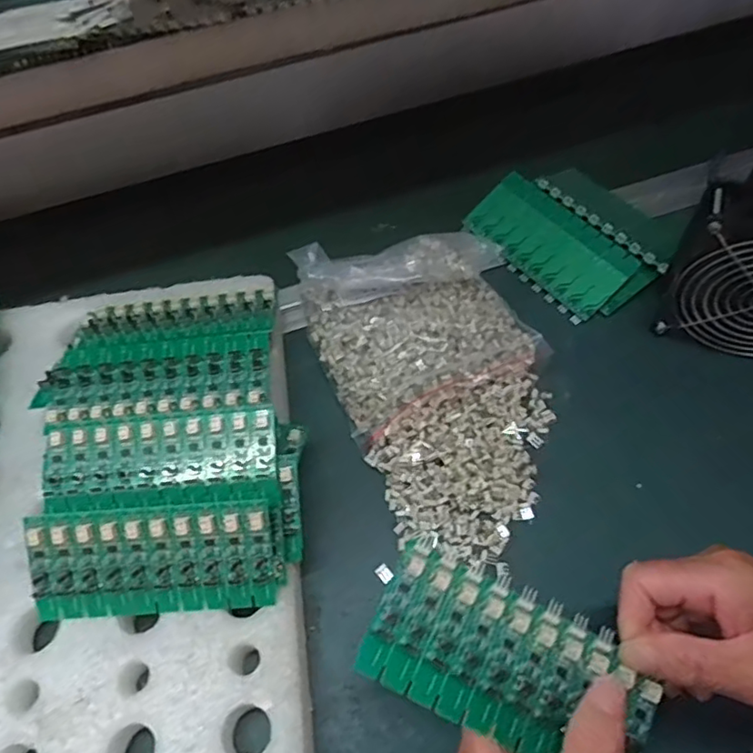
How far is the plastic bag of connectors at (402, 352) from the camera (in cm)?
44.0
